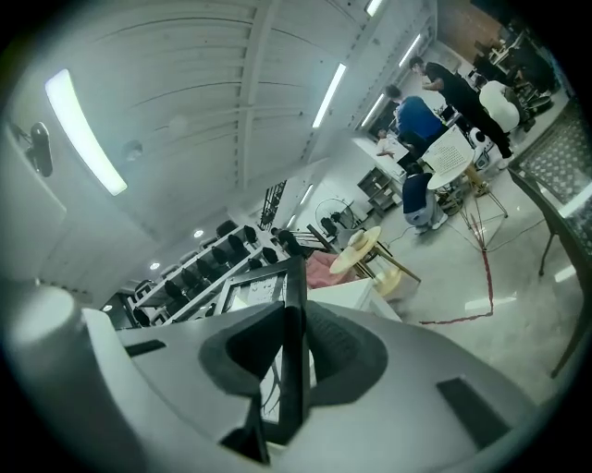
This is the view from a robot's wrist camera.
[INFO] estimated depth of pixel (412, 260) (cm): 140
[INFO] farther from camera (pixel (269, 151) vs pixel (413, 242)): pixel (269, 151)
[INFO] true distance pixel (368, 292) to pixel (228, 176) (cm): 269
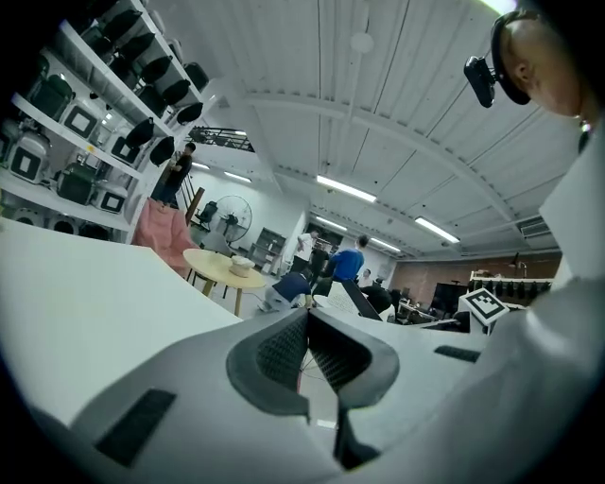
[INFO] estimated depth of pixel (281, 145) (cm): 264
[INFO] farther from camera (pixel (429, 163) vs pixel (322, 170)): pixel (322, 170)
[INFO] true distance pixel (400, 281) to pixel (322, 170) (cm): 491
